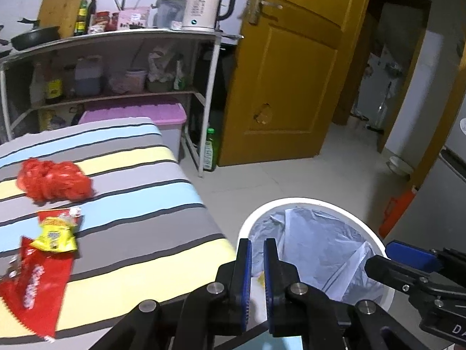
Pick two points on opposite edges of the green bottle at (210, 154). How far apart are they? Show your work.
Real size ≈ 23.7 cm
Opposite edges: (209, 171), (213, 128)
Apparent size = sqrt((213 - 209)^2 + (171 - 128)^2) = 43 px
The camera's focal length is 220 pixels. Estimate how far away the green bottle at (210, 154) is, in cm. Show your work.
Depth = focal length * real size / apparent size = 220 * 23.7 / 43 = 121.3 cm
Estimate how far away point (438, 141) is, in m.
0.837
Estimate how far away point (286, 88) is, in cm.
116.0
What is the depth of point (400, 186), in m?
1.732
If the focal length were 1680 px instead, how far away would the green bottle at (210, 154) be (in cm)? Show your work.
Depth = focal length * real size / apparent size = 1680 * 23.7 / 43 = 926.0 cm
